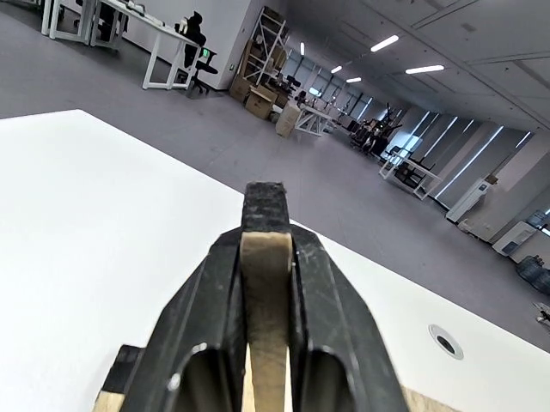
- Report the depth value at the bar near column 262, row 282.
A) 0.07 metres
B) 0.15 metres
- A)
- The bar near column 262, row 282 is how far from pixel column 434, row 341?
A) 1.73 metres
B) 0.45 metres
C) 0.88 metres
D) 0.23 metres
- B)
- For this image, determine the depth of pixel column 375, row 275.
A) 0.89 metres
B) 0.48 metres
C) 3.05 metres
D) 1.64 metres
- B)
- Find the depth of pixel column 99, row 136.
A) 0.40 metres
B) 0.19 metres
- A)
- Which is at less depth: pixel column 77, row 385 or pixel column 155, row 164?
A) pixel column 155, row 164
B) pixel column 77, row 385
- B)
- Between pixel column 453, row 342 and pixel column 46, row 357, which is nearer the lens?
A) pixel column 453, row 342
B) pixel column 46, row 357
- B)
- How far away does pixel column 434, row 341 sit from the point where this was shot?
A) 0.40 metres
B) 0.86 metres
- A)
